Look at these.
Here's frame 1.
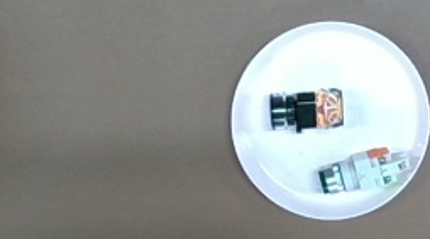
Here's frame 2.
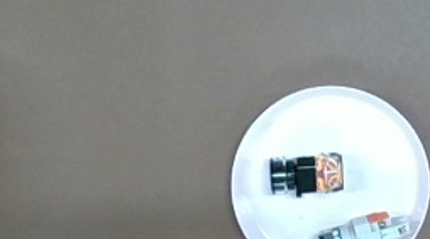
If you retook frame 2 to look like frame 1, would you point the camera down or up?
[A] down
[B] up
[A]
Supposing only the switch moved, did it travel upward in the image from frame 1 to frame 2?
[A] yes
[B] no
[B]
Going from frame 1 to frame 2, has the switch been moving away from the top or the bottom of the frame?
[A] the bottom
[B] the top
[B]
